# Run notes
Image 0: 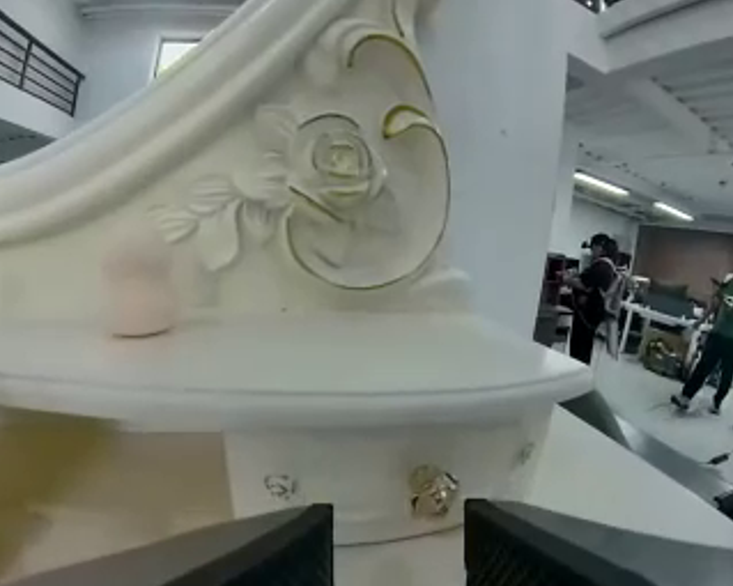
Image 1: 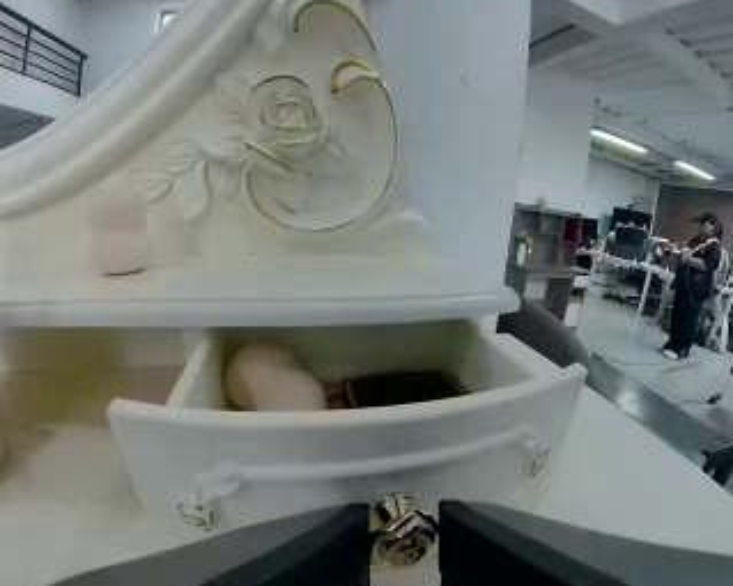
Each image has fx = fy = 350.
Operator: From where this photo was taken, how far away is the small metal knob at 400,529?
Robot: Maybe 91 mm.
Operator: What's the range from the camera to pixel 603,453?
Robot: About 178 mm.
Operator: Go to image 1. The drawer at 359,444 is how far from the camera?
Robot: 96 mm, roughly.
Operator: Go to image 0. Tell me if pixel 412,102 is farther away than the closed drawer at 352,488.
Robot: Yes
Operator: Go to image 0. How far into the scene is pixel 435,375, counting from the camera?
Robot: It's roughly 133 mm from the lens.
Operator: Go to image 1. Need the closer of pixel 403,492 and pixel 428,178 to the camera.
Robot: Pixel 403,492 is nearer.
